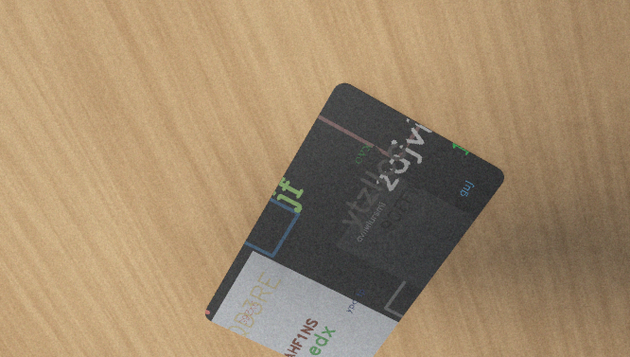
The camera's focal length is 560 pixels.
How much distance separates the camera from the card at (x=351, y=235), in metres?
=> 0.164m.
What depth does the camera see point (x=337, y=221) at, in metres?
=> 0.162m.
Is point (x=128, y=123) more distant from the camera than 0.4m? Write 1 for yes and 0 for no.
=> 0
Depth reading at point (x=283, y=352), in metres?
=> 0.181m.
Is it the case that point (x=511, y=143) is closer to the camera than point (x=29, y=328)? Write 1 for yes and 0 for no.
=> 1
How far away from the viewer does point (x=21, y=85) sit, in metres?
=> 0.150m.
